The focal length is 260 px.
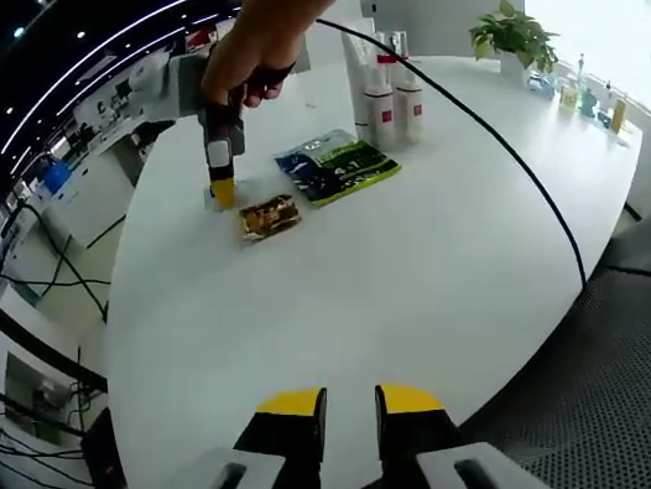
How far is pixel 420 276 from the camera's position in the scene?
196 millimetres

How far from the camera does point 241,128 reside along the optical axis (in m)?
0.254

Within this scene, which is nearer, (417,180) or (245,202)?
(417,180)

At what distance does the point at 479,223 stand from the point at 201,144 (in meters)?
0.583

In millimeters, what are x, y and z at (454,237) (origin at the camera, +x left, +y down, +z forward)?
(-116, -8, 216)

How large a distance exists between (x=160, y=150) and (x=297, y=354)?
75.1 centimetres

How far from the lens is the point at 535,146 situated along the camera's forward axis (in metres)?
0.312

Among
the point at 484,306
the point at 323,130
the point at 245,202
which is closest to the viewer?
the point at 484,306

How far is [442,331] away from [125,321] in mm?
320

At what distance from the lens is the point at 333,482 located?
10.8cm

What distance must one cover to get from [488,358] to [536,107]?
28.72 inches

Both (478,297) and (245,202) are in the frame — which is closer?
(478,297)

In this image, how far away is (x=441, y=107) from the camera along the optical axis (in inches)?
17.50

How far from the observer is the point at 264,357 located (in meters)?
0.175

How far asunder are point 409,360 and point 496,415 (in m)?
0.074

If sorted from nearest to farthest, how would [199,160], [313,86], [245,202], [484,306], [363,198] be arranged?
[484,306] < [363,198] < [245,202] < [199,160] < [313,86]

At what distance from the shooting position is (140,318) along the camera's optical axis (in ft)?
0.730

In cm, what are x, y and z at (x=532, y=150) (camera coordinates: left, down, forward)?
(-32.9, -16.4, 30.4)

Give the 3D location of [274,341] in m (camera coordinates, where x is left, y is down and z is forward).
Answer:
(0.039, 0.071, 0.183)

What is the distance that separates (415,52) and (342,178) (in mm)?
3139

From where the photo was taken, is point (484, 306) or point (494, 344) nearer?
point (494, 344)

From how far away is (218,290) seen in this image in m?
0.227

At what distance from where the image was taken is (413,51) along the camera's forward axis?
2.323 meters
